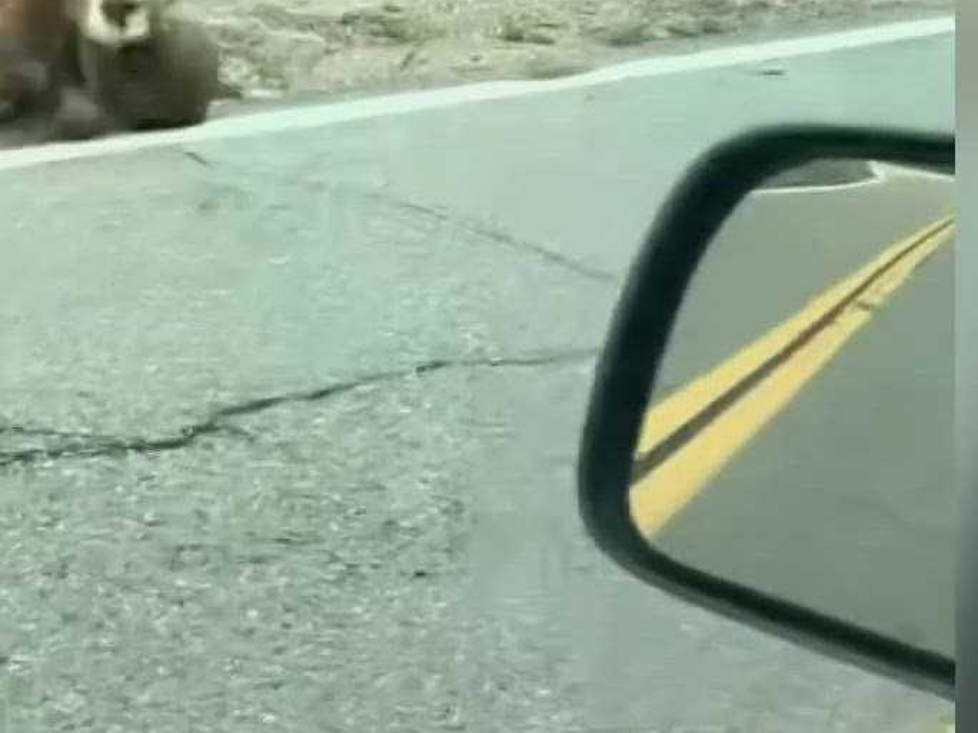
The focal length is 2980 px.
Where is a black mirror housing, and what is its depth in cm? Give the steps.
Position in the image: (648, 355)
Edge pixels: (719, 613), (731, 140)
Span in the image = √((731 − 719)² + (613 − 140)²) = 473 px
True span ≈ 16.0 cm
Depth = focal length × true span / span in the image = 2980 × 16.0 / 473 = 100.8 cm
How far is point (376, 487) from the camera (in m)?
1.154
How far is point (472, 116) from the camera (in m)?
1.464
